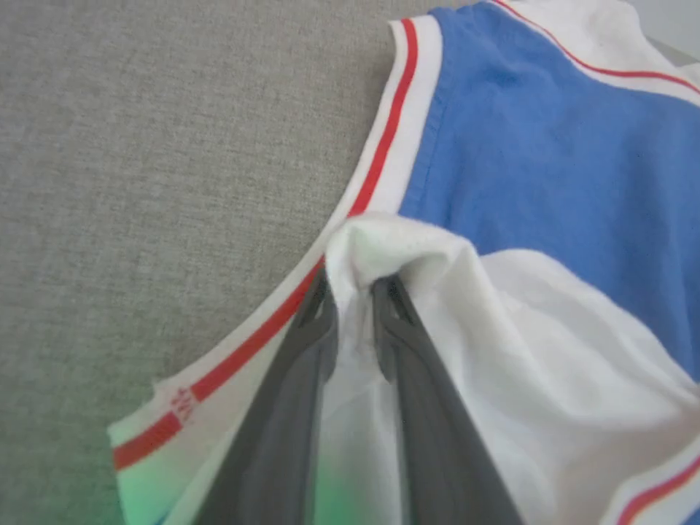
What is the distance between the camera and the spot at (x=516, y=113)? Answer in centimeters. A rough figure will do. Answer: 15 centimetres
Need depth of the spot at (x=446, y=85) from the camera. Answer in centimeters. A rough figure will do. Answer: 14 centimetres
Can you measure the spot at (x=516, y=113) to the spot at (x=0, y=20)? Answer in centimeters. A rough figure will do. Answer: 19 centimetres
Work out how far the spot at (x=0, y=20) is from the camera's viewpoint. Answer in centimeters. A rough figure will do. Answer: 11 centimetres
between the spot at (x=46, y=434) and the spot at (x=255, y=138) which is further from camera Answer: the spot at (x=255, y=138)
